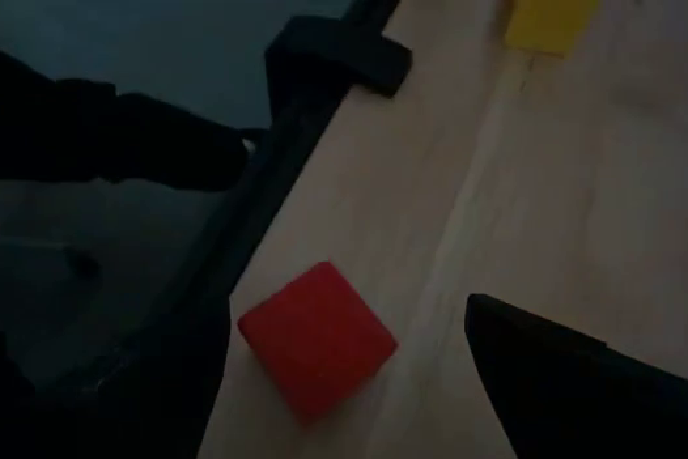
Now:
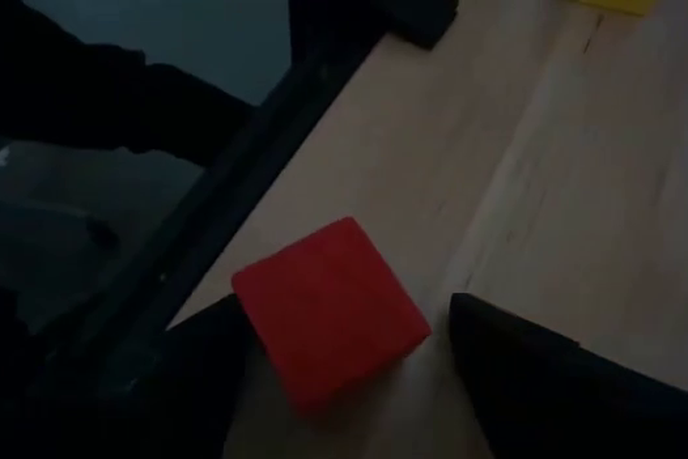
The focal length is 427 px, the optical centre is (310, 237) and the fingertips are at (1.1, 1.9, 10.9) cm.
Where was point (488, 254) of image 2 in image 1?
[453, 275]
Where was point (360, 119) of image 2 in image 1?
[337, 164]
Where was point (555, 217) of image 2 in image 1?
[505, 238]
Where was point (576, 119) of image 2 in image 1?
[518, 151]
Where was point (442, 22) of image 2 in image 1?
[399, 75]
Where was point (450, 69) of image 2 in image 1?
[410, 114]
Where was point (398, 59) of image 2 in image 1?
[365, 106]
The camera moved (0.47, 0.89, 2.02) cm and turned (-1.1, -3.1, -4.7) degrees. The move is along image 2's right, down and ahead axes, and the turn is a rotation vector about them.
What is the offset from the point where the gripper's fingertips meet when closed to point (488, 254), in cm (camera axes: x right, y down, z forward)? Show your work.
In image 1: (453, 275)
Lens distortion: small
Without the rotation = (453, 275) rotated by (1.1, 3.1, 4.7) degrees = (476, 280)
Disparity in y = 280 - 254 = 26 px
Pixels from centre = 280 - 237 = 43 px
Depth = (focal length * move down - pixels from centre * move ahead) / disparity = (427 * 0.89 - 43 * 2.02) / 26 = (380.03 - 86.86) / 26 = 293.17 / 26 = 11.3 cm
Right of the camera = (x - centre x) * depth / focal length = (488 - 310) * 11.3 / 427 = 4.7 cm
Down from the camera = (y - centre y) * depth / focal length = (254 - 237) * 11.3 / 427 = 0.4 cm
From the fingertips = (right, down, depth) - fingertips = (4.7, 0.4, 11.3) - (1.1, 1.9, 10.9) = (3.6, -1.5, 0.4) cm
If I closed now, would that point be between the fingertips? maybe
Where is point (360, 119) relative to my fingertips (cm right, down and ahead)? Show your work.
In image 1: (337, 164)
Lens distortion: small
Without the rotation = (337, 164) rotated by (1.1, 3.1, 4.7) degrees = (367, 159)
Disparity in y = 159 - 119 = 40 px
Pixels from centre = 159 - 237 = -78 px
Depth = (focal length * move down - pixels from centre * move ahead) / disparity = (427 * 0.89 - (-78) * 2.02) / 40 = (380.03 - (-157.56)) / 40 = 537.59 / 40 = 13.4 cm
Right of the camera = (x - centre x) * depth / focal length = (360 - 310) * 13.4 / 427 = 1.6 cm
Down from the camera = (y - centre y) * depth / focal length = (119 - 237) * 13.4 / 427 = -3.7 cm
From the fingertips = (right, down, depth) - fingertips = (1.6, -3.7, 13.4) - (1.1, 1.9, 10.9) = (0.5, -5.6, 2.5) cm
If I closed now, would that point be between the fingertips? no
